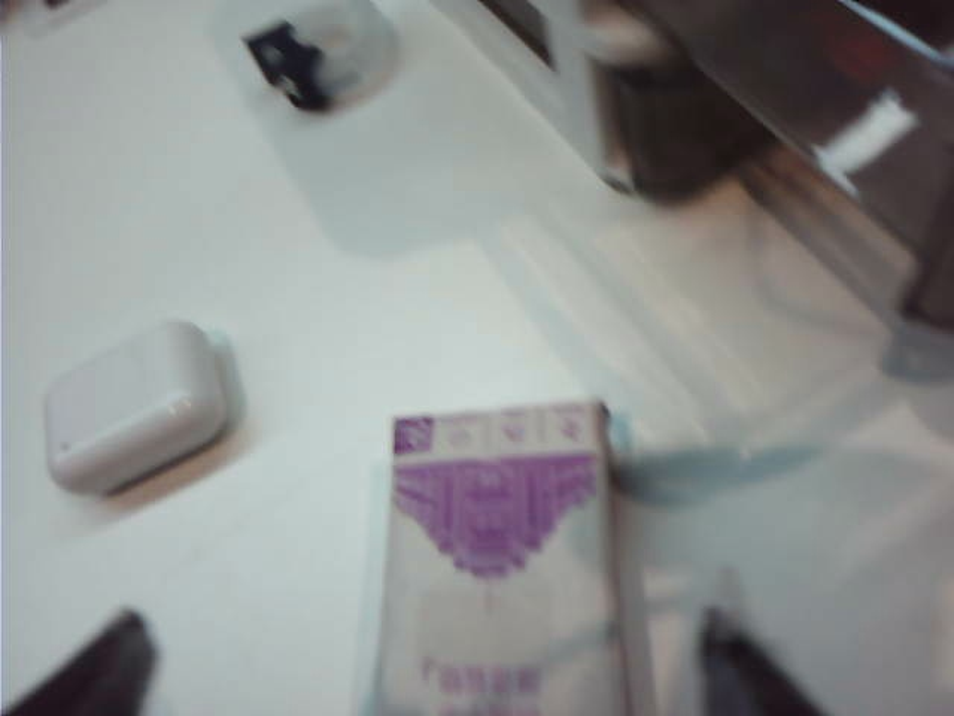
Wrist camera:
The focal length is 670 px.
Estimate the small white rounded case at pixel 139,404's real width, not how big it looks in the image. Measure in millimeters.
41 millimeters
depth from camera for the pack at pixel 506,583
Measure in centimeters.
14.1 centimeters
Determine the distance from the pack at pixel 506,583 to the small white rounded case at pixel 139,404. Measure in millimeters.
125 millimeters
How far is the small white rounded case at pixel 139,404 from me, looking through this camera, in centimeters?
19.9 centimeters
